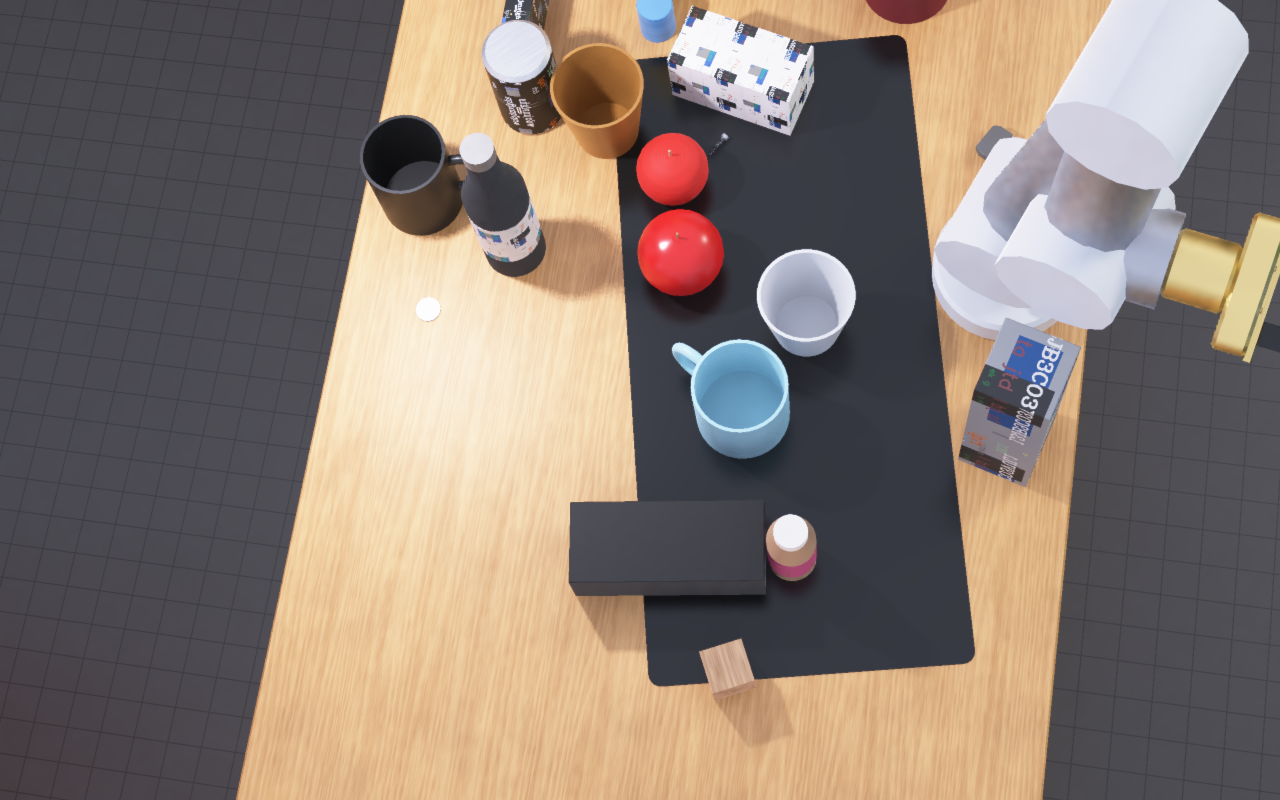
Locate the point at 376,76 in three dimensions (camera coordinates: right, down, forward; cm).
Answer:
(-36.6, -45.0, 278.4)

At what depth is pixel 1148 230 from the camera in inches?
62.00

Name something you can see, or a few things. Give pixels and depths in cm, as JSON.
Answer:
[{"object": "bottle", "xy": [791, 547], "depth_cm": 174.0}, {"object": "cylinder", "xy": [656, 19], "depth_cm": 196.5}]

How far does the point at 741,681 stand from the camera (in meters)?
1.77

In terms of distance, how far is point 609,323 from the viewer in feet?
6.31

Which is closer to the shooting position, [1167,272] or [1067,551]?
[1167,272]

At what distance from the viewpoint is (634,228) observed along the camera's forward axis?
1.95 metres

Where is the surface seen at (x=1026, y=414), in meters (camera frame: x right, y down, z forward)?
(0.319, 0.012, 1.653)

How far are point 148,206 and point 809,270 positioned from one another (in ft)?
4.02

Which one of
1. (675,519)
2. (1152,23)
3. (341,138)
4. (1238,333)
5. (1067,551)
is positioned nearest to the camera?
(1152,23)

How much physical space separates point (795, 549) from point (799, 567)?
1.64 inches

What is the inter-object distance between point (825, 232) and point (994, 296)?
0.660 ft

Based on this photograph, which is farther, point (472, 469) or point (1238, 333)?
point (472, 469)

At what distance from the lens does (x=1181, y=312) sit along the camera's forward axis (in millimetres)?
2579

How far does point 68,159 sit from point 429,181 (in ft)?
3.61

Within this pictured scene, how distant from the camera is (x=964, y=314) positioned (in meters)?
1.86

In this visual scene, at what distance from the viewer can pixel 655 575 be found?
1.78 metres

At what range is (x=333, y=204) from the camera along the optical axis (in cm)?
273.0
